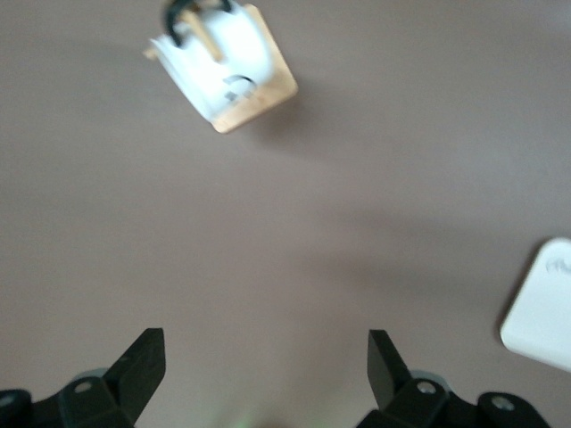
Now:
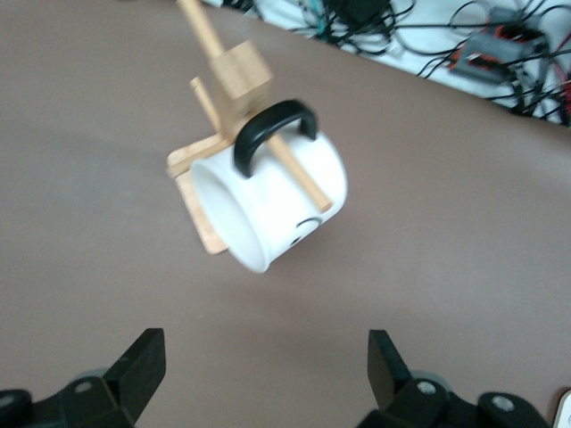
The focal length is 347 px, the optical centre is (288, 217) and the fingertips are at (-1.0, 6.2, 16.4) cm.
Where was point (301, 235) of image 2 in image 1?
[234, 90]
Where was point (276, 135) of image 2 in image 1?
[189, 10]
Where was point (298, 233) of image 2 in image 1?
[230, 88]
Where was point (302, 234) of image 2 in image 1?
[234, 90]
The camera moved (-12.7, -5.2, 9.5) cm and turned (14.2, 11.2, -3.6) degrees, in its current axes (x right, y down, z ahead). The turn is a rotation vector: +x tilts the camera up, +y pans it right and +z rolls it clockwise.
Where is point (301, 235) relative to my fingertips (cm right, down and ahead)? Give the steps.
Same point in image 1: (234, 90)
Lens distortion: small
With the camera's turn undone = (234, 90) rotated by (-14.2, -11.2, 3.6) degrees = (172, 172)
Parallax in x = 172 - 301 = -129 px
Pixels from centre = 172 - 288 = -116 px
Depth = (focal length · move right - pixels from centre · move ahead) / parallax = (347 · (-12.7) - (-116) · 9.5) / (-129) = (-4406.9 - (-1102)) / (-129) = -3304.9 / (-129) = 25.6 cm
Right of the camera = (x - centre x) · depth / focal length = (301 - 288) · 25.6 / 347 = 1.0 cm
Down from the camera = (y - centre y) · depth / focal length = (235 - 217) · 25.6 / 347 = 1.3 cm
Offset = (right, down, depth) - fingertips = (1.0, 1.3, 25.6) - (-1.0, 6.2, 16.4) = (2.0, -4.9, 9.2) cm
Would the fingertips close on that exact spot? no
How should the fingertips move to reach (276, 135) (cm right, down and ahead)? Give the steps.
Same point in image 1: (189, 10)
Lens distortion: small
With the camera's turn undone = (189, 10) rotated by (-14.2, -11.2, 3.6) degrees = (137, 96)
Parallax in x = 137 - 276 = -139 px
Pixels from centre = 137 - 288 = -151 px
Depth = (focal length · move right - pixels from centre · move ahead) / parallax = (347 · (-12.7) - (-151) · 9.5) / (-139) = (-4406.9 - (-1434.5)) / (-139) = -2972.4 / (-139) = 21.4 cm
Right of the camera = (x - centre x) · depth / focal length = (276 - 288) · 21.4 / 347 = -0.7 cm
Down from the camera = (y - centre y) · depth / focal length = (135 - 217) · 21.4 / 347 = -5.1 cm
Offset = (right, down, depth) - fingertips = (-0.7, -5.1, 21.4) - (-1.0, 6.2, 16.4) = (0.3, -11.3, 5.0) cm
Would the fingertips close on that exact spot? no
